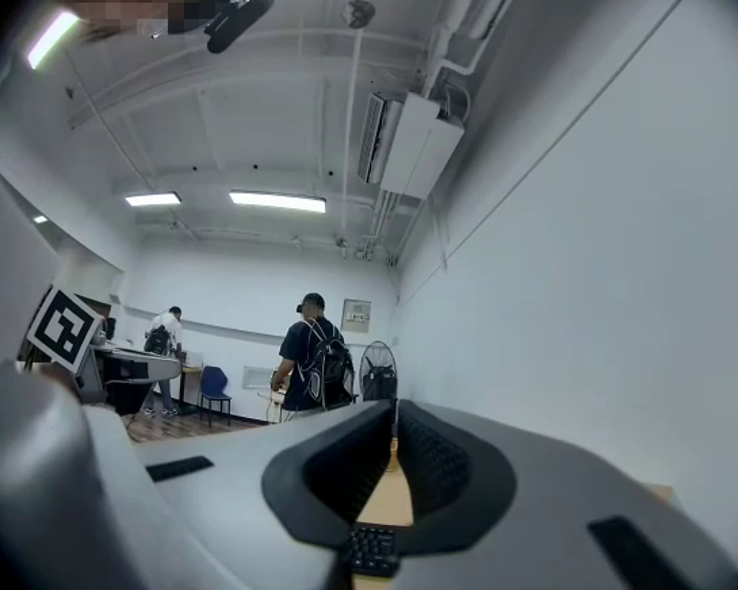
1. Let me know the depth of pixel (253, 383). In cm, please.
181.7
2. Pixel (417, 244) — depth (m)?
2.650
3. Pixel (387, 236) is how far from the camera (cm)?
308.1
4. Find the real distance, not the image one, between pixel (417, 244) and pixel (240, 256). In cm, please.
299.6
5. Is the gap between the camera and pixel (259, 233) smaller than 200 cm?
no
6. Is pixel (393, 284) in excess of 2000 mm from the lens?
yes
